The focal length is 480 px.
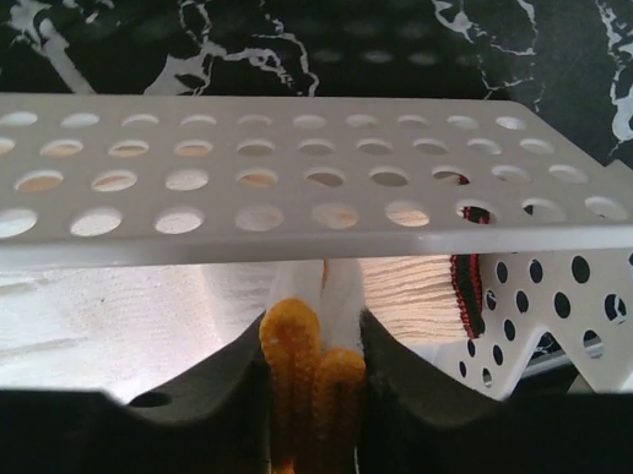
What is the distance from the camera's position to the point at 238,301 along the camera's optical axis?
169 mm

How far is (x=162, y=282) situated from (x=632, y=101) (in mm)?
173

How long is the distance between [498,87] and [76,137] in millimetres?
127

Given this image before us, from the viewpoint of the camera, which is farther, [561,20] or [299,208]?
[561,20]

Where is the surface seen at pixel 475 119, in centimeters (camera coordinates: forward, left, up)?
(13.8, -4.6, 3.4)

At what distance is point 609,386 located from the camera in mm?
129

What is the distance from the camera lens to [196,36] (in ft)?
0.453

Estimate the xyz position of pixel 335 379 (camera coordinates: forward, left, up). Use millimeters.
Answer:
(90, -4, -27)

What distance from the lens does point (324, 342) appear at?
0.309ft

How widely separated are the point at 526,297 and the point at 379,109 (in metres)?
0.085

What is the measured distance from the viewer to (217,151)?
0.112 meters

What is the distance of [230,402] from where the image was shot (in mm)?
71

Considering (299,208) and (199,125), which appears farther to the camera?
(199,125)

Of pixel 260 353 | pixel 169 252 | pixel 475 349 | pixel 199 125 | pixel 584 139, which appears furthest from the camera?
pixel 475 349

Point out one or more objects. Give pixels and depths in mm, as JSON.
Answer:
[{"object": "white glove", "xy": [313, 379], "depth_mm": 92}]

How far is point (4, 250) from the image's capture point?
74 mm

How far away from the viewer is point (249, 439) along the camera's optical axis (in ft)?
0.267

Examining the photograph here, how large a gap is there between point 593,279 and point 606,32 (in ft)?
0.260
